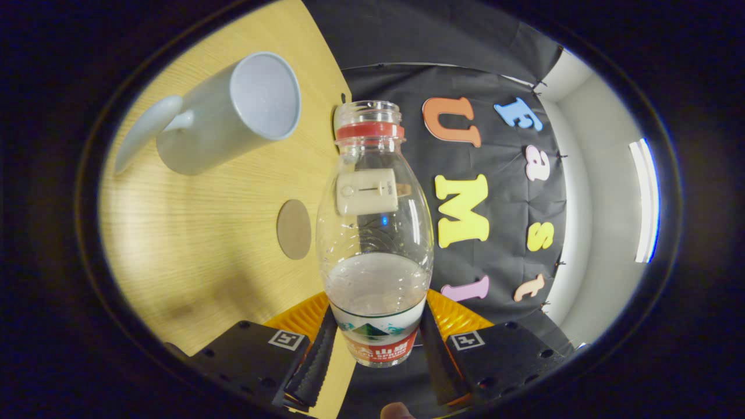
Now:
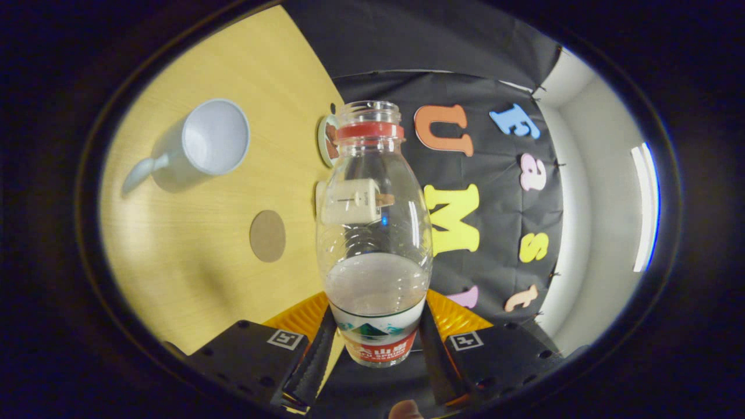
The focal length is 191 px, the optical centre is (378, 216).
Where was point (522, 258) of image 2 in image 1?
[530, 247]
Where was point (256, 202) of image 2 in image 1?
[282, 190]
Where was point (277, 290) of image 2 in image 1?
[307, 287]
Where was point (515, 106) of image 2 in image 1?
[518, 99]
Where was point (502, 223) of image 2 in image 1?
[509, 212]
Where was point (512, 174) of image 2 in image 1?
[518, 165]
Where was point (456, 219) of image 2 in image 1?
[466, 209]
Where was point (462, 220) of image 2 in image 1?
[472, 209]
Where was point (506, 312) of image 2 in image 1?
[515, 302]
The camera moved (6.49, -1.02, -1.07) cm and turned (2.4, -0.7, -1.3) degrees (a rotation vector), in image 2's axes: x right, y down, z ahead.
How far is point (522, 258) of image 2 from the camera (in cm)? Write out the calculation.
Same point in image 1: (530, 247)
Lens distortion: too large to triangulate
Depth by eye ≈ 83.5 cm
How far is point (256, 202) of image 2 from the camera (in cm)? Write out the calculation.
Same point in image 1: (282, 190)
Lens distortion: too large to triangulate
Depth by eye ≈ 27.8 cm
